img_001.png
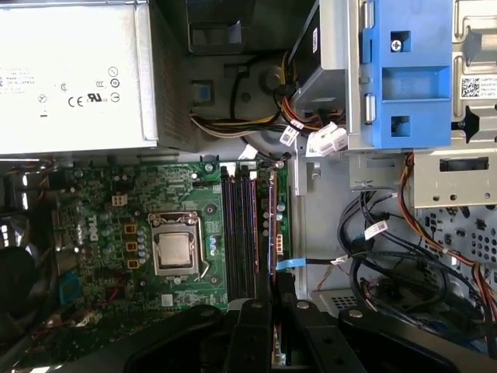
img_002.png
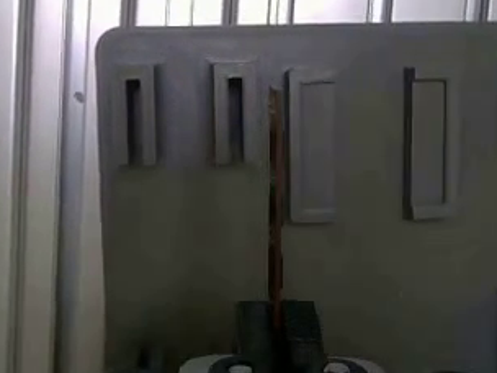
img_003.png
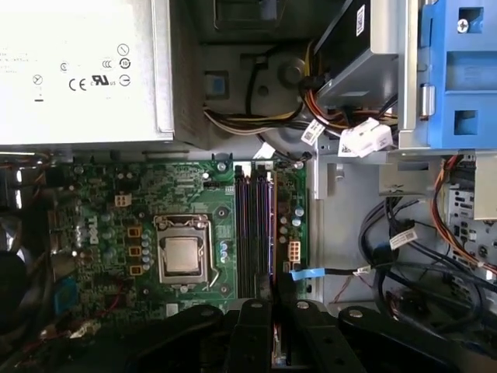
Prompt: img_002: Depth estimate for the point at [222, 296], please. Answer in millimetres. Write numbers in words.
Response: two hundred fifty-nine millimetres

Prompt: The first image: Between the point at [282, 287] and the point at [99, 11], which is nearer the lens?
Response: the point at [282, 287]

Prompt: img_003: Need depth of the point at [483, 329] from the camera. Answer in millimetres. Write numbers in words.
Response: two hundred fifty-one millimetres

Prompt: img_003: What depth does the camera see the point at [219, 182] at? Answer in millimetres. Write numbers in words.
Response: two hundred eighty-seven millimetres

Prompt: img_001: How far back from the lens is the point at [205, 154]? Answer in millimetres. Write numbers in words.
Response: three hundred nineteen millimetres

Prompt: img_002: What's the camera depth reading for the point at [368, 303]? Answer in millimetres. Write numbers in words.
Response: two hundred sixty-five millimetres

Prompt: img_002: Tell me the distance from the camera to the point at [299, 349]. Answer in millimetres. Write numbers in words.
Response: one hundred thirty-six millimetres

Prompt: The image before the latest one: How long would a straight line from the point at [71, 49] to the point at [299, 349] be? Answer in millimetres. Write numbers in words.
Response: one hundred fifty-nine millimetres

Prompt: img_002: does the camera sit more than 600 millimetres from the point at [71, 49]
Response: no

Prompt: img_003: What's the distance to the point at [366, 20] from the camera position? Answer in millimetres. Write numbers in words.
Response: one hundred forty-five millimetres

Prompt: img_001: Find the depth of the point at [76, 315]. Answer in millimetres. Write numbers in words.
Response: three hundred twenty-one millimetres

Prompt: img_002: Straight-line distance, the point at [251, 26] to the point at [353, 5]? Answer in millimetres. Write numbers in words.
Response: forty-three millimetres

